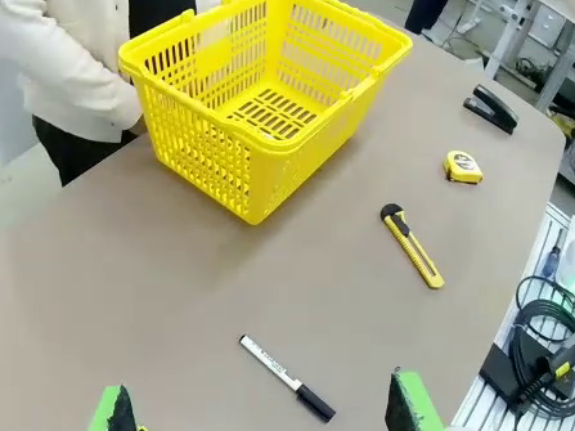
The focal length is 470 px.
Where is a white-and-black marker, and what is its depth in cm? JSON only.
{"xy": [314, 403], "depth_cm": 48.7}
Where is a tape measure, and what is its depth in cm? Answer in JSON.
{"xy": [459, 165], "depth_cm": 71.5}
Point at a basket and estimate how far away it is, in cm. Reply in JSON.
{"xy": [254, 86], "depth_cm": 77.1}
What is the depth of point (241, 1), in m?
0.625
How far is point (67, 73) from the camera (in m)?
0.588
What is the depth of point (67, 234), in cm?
58.4
